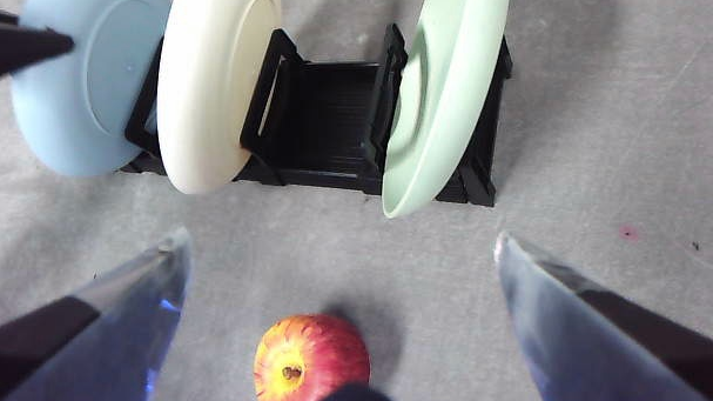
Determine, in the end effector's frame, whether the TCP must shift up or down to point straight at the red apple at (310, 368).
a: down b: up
a
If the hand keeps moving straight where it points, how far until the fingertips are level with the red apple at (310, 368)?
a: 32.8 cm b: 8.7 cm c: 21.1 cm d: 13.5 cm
d
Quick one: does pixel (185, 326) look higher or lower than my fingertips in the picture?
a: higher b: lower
b
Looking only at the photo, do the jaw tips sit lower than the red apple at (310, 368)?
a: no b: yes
a
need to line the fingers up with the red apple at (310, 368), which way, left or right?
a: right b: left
b
